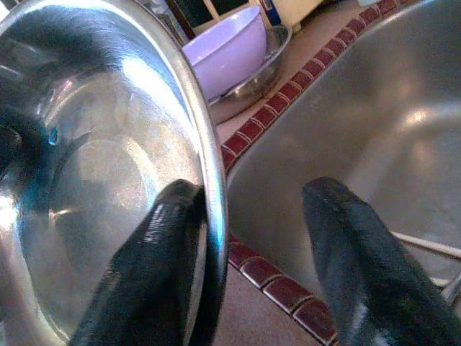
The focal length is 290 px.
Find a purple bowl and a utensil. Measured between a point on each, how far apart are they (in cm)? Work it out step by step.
Purple bowl: pixel (226, 54), depth ≈ 26.4 cm
Utensil: pixel (226, 106), depth ≈ 27.3 cm
Offset across the image ≈ 4.6 cm
Depth offset = 27.3 - 26.4 = 0.9 cm
Straight-line distance = √(offset across the image² + depth offset²) = √(4.6² + 0.9²) = 4.7 cm
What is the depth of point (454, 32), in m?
0.279
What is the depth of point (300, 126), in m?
0.284
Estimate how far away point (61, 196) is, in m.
0.150
